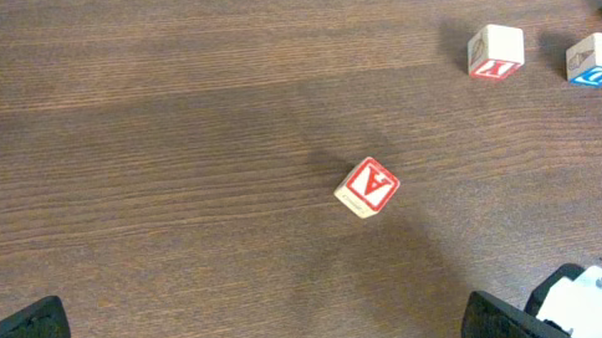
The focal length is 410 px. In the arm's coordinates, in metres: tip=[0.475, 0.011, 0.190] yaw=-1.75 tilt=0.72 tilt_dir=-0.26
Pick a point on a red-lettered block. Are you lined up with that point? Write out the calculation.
Red-lettered block: at (368, 187)
Spot straight below the gripper: (245, 294)
Offset right in the image ~ 0.083 m
Offset up in the image ~ 0.073 m
Image right, in the arm's axes = (cos(yaw), sin(yaw)) = (cos(-1.75), sin(-1.75)) = (-0.178, -0.984)
Image up, in the arm's axes = (-sin(yaw), cos(yaw)) = (0.984, -0.178)
Move = offset right * image right + offset up * image up = 0.083 * (-0.178, -0.984) + 0.073 * (0.984, -0.178) = (0.057, -0.095) m
Target = tip + move = (0.475, 0.011) + (0.057, -0.095) = (0.532, -0.084) m
Distance to move = sqrt(0.057**2 + (-0.095)**2) = 0.111 m
Lined up (within 0.02 m)? 0.111 >= 0.02, so no
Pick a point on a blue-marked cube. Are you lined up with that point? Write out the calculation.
Blue-marked cube: at (597, 59)
Spot straight below the gripper: (245, 294)
Offset right in the image ~ 0.281 m
Offset up in the image ~ 0.185 m
Image right, in the arm's axes = (cos(yaw), sin(yaw)) = (cos(-1.75), sin(-1.75)) = (-0.178, -0.984)
Image up, in the arm's axes = (-sin(yaw), cos(yaw)) = (0.984, -0.178)
Move = offset right * image right + offset up * image up = 0.281 * (-0.178, -0.984) + 0.185 * (0.984, -0.178) = (0.132, -0.309) m
Target = tip + move = (0.475, 0.011) + (0.132, -0.309) = (0.607, -0.298) m
Distance to move = sqrt(0.132**2 + (-0.309)**2) = 0.336 m
Lined up (within 0.02 m)? 0.336 >= 0.02, so no
